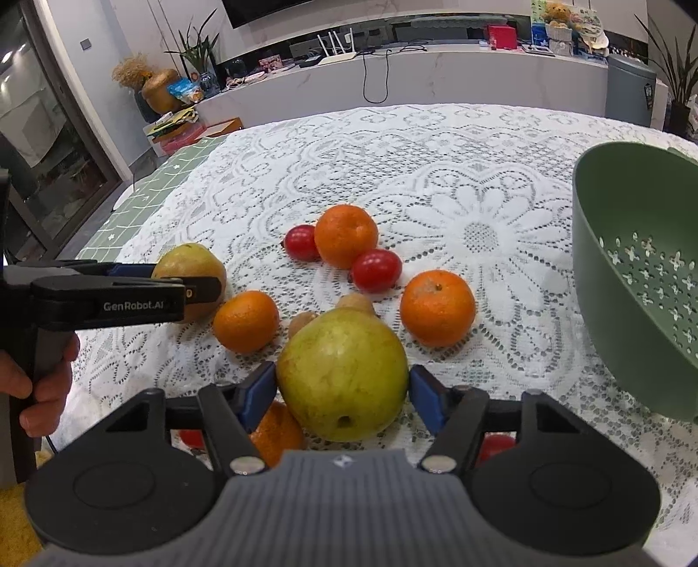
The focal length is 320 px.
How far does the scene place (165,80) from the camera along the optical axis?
1680 mm

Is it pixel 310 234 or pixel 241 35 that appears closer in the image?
pixel 310 234

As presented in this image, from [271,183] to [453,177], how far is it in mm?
215

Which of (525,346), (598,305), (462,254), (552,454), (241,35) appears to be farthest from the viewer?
(241,35)

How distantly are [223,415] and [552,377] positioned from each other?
0.173 meters

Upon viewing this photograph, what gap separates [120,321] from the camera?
5.09 inches

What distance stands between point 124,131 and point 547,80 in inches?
116.21

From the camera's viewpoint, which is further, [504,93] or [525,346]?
[504,93]

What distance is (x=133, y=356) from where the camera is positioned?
25.4 centimetres

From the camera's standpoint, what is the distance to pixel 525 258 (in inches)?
8.44

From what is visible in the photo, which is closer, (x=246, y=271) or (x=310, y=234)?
(x=310, y=234)

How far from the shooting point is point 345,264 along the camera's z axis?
0.236m

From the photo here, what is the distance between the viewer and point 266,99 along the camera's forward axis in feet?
5.393

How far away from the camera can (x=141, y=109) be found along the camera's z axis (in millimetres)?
1897

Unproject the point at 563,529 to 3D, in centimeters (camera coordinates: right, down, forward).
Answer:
(3.6, 3.8, 3.3)

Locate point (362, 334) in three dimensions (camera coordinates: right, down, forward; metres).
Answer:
(0.008, 0.016, 0.128)

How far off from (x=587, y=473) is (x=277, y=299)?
232mm

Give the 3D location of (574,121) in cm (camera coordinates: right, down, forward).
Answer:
(33.6, -25.0, 33.6)

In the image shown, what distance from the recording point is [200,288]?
0.212 meters

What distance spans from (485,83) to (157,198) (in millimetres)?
1516

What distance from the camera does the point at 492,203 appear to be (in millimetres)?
261

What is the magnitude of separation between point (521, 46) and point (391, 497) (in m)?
1.933

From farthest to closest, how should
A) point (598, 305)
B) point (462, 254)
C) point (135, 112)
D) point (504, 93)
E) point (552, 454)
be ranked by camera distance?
point (135, 112) > point (504, 93) > point (462, 254) > point (598, 305) > point (552, 454)
